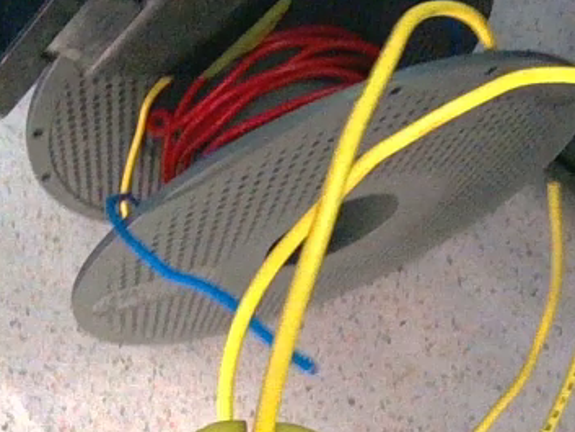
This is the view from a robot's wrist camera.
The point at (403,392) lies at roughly 32.7 cm from the camera.
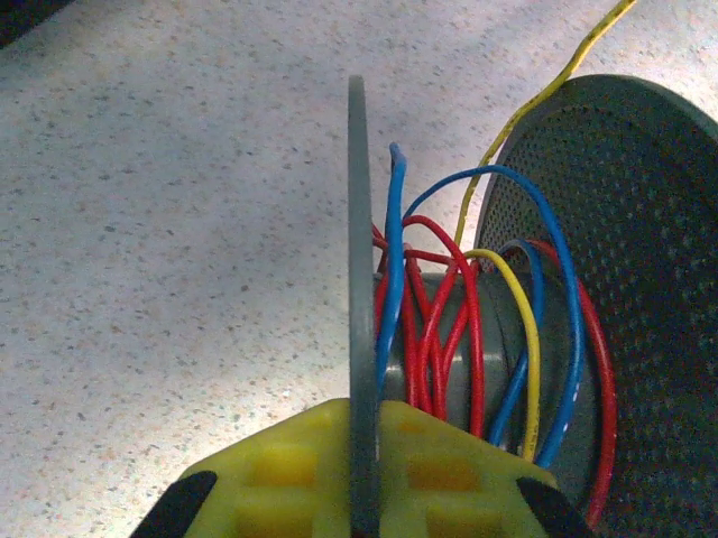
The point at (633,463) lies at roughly 10.1 cm from the camera.
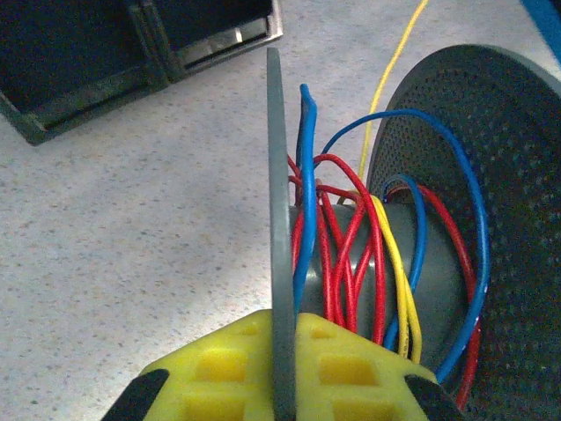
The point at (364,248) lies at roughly 12.3 cm from the camera.
